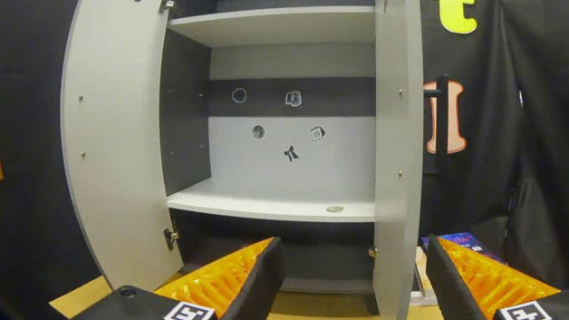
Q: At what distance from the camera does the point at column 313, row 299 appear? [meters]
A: Measured from the camera, the point at column 313, row 299 is 0.668m away.
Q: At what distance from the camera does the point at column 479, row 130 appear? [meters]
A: Measured from the camera, the point at column 479, row 130 is 0.939m away.
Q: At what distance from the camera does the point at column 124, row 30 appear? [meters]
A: Measured from the camera, the point at column 124, row 30 is 0.448m away.
